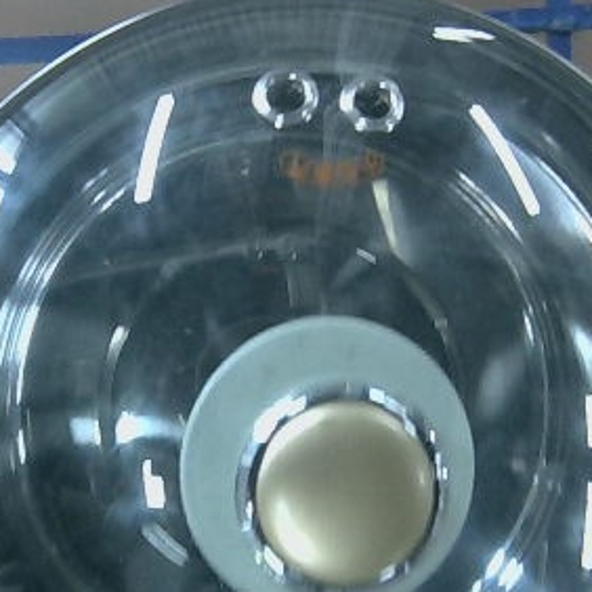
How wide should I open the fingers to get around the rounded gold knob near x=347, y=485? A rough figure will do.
Around 0.04 m

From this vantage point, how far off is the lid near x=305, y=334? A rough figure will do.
Around 0.21 m

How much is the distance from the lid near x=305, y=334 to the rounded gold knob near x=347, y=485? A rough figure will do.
Around 0.03 m

